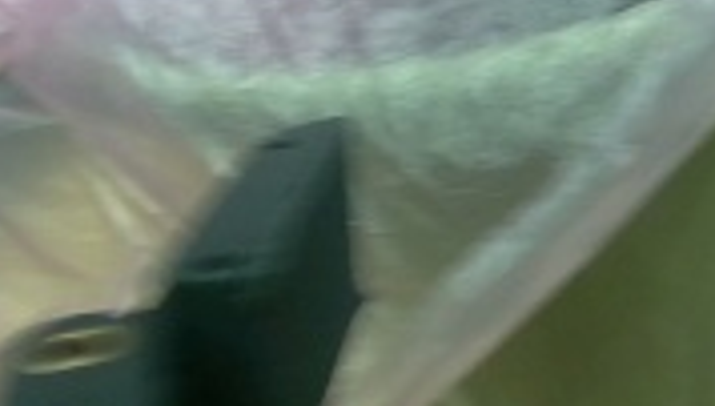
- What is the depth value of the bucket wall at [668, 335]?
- approximately 20.1 centimetres
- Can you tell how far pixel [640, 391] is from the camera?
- approximately 21.6 centimetres
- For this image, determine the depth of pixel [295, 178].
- approximately 9.0 centimetres
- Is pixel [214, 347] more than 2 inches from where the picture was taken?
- yes
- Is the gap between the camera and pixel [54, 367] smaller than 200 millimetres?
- yes
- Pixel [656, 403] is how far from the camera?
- approximately 22.0 centimetres
